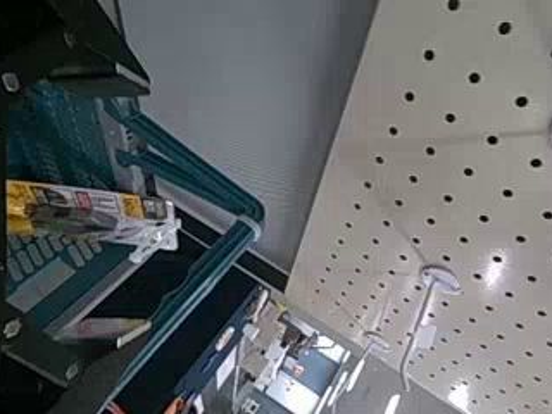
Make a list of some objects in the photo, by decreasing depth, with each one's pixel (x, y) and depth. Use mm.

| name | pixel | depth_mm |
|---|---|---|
| white pegboard hook | [433, 276] | 332 |
| yellow packaged tool | [38, 209] | 284 |

